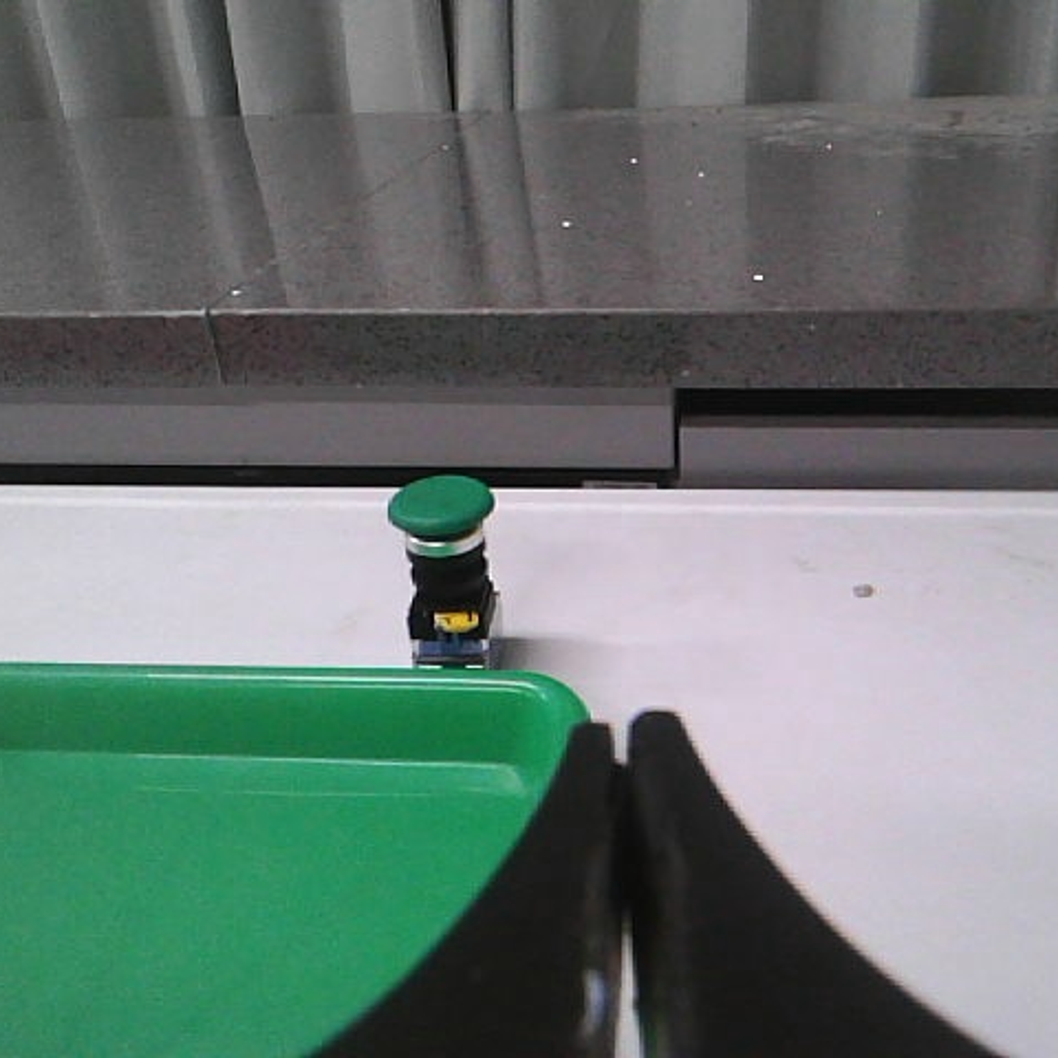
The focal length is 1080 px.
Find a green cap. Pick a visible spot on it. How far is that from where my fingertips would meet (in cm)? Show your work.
Where the fingertips would meet: pixel (642, 801), depth ≈ 11.7 cm
Green cap: pixel (437, 508), depth ≈ 39.0 cm
Forward = object depth - fingertip depth = 39.0 - 11.7 = 27.3 cm
Right of the fingertips ≈ -6.7 cm
Down from the fingertips ≈ -3.0 cm
Total distance = √(forward² + right² + down²) = √(27.3² + (-6.7)² + (-3.0)²) = 28.3 cm
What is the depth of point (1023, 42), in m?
1.006
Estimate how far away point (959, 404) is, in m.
0.537
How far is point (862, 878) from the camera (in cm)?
33.0
